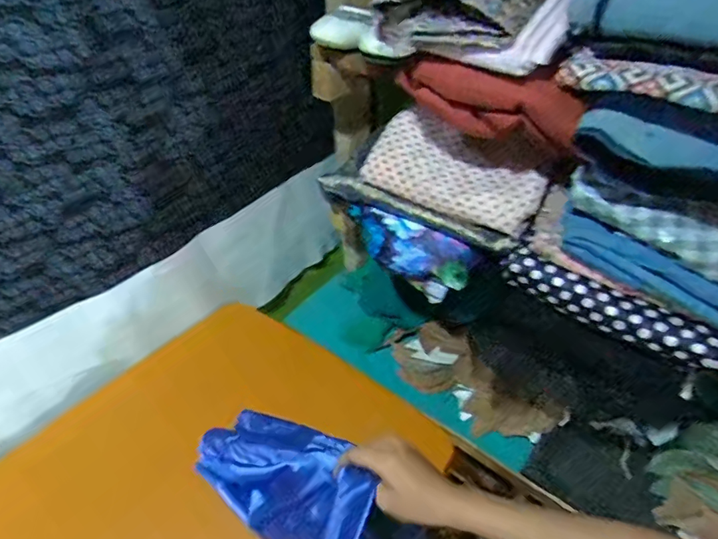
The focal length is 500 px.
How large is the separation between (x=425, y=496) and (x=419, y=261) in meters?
0.320

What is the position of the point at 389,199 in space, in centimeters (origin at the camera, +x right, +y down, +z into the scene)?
(4.5, -10.2, 72.5)

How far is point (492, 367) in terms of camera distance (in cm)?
82.2

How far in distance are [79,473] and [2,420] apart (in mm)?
162

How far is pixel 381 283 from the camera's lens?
992mm

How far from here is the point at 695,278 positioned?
1.574 feet

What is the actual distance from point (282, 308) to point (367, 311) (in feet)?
0.606

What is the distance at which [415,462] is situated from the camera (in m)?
0.478

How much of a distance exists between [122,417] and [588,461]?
0.758 m

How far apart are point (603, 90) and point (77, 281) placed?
664 millimetres

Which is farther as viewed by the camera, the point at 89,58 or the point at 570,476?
the point at 570,476

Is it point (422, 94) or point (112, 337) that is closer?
point (422, 94)

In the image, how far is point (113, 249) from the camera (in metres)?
0.680

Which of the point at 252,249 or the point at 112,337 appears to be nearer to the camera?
the point at 112,337

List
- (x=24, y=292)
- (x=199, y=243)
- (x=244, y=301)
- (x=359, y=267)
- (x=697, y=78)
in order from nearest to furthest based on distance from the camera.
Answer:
(x=697, y=78), (x=24, y=292), (x=199, y=243), (x=244, y=301), (x=359, y=267)

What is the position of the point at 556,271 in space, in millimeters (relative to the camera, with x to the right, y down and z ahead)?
(225, 2, 567)

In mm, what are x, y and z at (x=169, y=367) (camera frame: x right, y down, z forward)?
(-339, 176, 893)

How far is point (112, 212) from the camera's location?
2.162 ft

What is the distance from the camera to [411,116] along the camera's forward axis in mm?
730

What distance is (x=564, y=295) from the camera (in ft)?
1.836

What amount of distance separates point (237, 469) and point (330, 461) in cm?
12.4

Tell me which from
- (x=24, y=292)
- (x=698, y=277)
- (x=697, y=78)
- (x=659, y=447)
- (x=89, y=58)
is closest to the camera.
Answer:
(x=697, y=78)

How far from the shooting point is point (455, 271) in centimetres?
69.7
